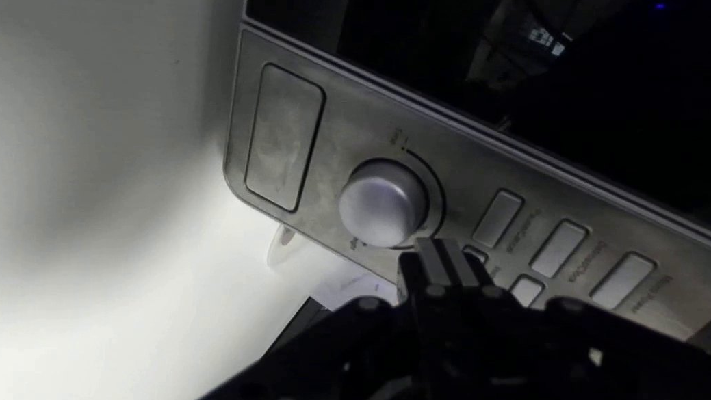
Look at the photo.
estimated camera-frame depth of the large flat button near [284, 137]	8.0 in
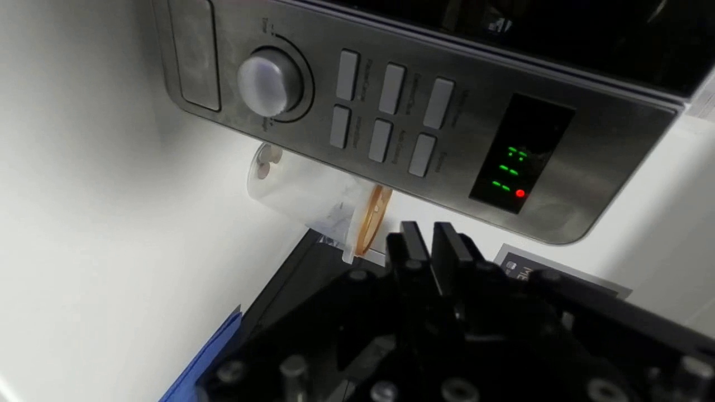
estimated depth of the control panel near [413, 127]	7.5 in
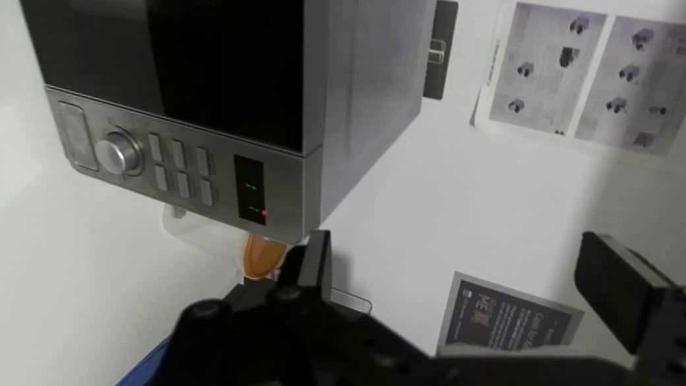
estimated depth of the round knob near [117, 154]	14.6 in
